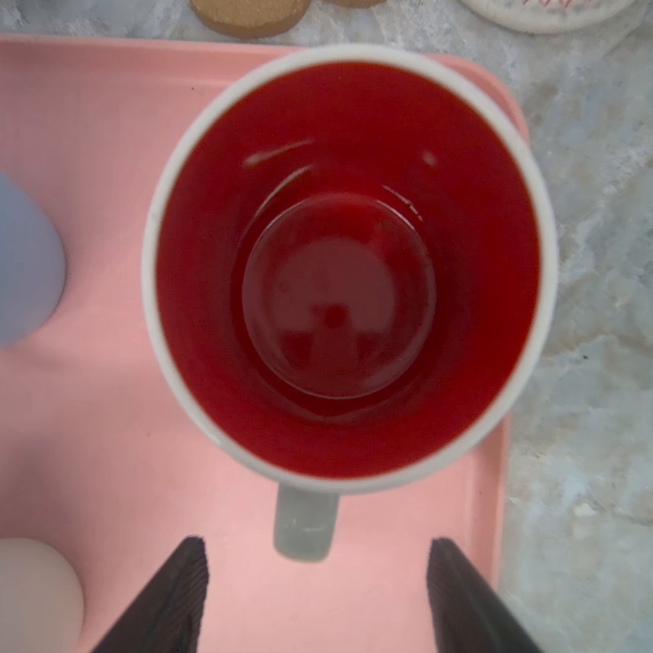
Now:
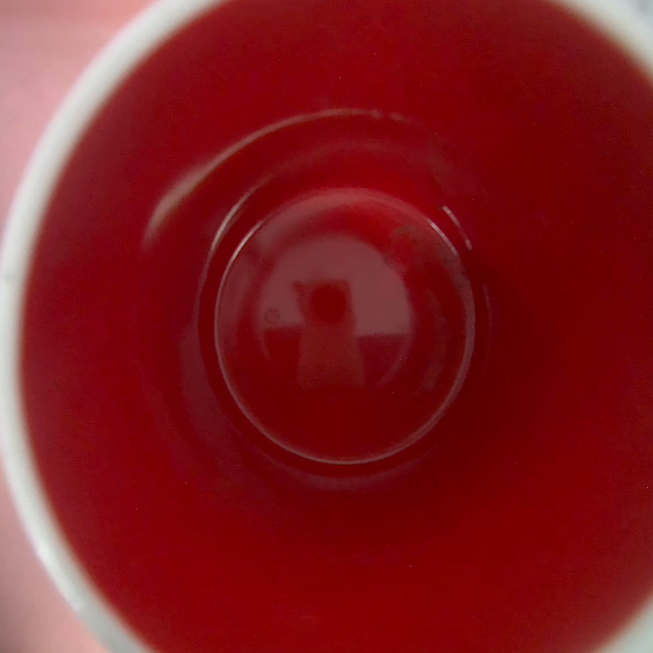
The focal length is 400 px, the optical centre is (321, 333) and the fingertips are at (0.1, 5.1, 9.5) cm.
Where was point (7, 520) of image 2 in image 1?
[75, 445]
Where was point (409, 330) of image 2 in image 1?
[386, 299]
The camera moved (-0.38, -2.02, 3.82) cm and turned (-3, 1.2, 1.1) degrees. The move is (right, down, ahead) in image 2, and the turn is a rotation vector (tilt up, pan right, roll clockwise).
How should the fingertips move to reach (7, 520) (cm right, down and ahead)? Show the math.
In image 1: (75, 445)
Lens distortion: small
With the camera's turn undone = (75, 445) rotated by (3, -1.2, -1.1) degrees = (69, 429)
Shift in y = 429 - 520 = -91 px
Pixels from centre = 429 - 333 = 96 px
Depth = (focal length * move down - pixels from centre * move ahead) / shift = (400 * (-2.02) - 96 * 3.82) / (-91) = (-808 - 366.72) / (-91) = -1174.72 / (-91) = 12.9 cm
Right of the camera ≈ -10.1 cm
Down from the camera ≈ 5.7 cm
Offset = (right, down, depth) - fingertips = (-10.1, 5.7, 12.9) - (0.1, 5.1, 9.5) = (-10.2, 0.6, 3.4) cm
Would the fingertips close on that exact spot? no
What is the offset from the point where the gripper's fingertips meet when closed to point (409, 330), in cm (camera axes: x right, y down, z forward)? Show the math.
In image 1: (386, 299)
Lens distortion: small
With the camera's turn undone = (386, 299) rotated by (3, -1.2, -1.1) degrees = (377, 277)
Shift in y = 277 - 330 = -53 px
Pixels from centre = 277 - 333 = -56 px
Depth = (focal length * move down - pixels from centre * move ahead) / shift = (400 * (-2.02) - (-56) * 3.82) / (-53) = (-808 - (-213.92)) / (-53) = -594.08 / (-53) = 11.2 cm
Right of the camera = (x - centre x) * depth / focal length = (409 - 321) * 11.2 / 400 = 2.5 cm
Down from the camera = (y - centre y) * depth / focal length = (330 - 333) * 11.2 / 400 = -0.1 cm
Offset = (right, down, depth) - fingertips = (2.5, -0.1, 11.2) - (0.1, 5.1, 9.5) = (2.4, -5.2, 1.7) cm
Would the fingertips close on that exact spot? no
